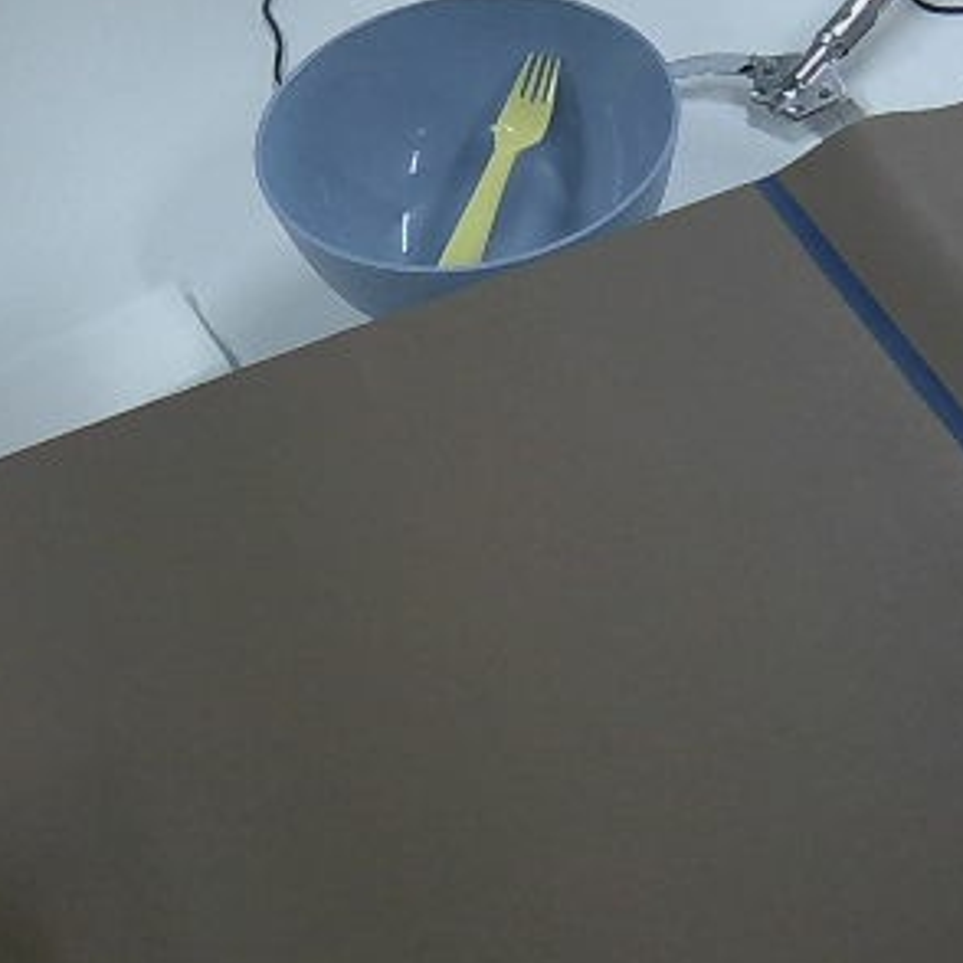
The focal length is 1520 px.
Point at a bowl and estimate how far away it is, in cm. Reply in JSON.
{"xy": [375, 132], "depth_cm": 75.4}
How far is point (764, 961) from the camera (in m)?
0.436
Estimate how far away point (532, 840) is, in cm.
46.6
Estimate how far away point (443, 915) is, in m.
0.454
